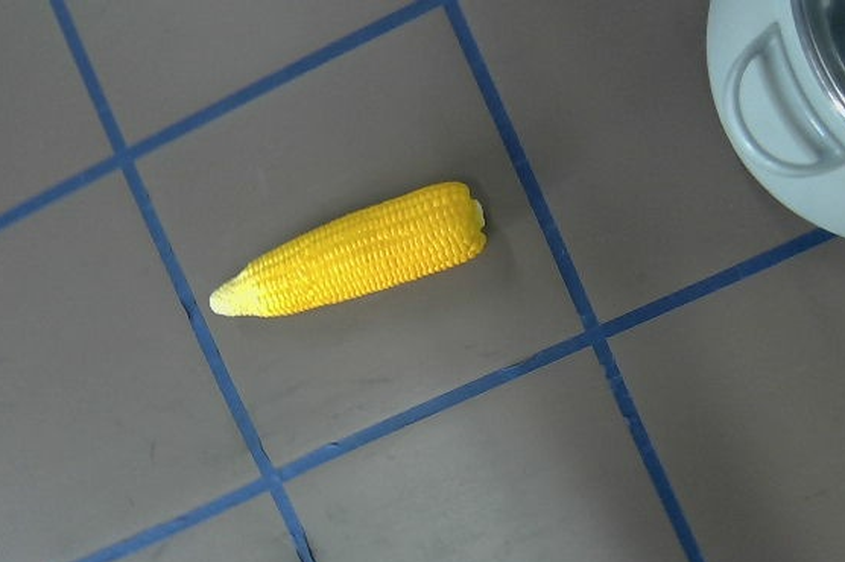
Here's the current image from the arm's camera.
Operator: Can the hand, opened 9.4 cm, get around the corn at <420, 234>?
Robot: yep
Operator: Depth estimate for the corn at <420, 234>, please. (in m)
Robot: roughly 0.418 m
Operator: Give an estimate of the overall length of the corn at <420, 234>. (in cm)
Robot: roughly 18.7 cm
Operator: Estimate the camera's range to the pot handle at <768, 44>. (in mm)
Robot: roughly 320 mm
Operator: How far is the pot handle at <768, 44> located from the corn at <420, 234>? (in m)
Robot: roughly 0.201 m
